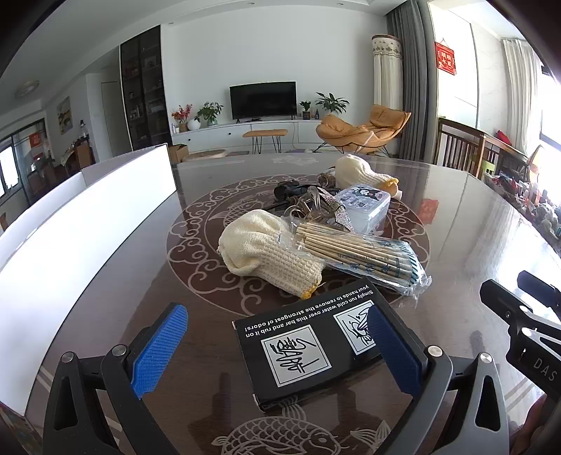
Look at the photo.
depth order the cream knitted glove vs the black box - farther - the cream knitted glove
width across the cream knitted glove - 56mm
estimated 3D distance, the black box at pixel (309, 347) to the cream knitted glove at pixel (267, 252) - 84mm
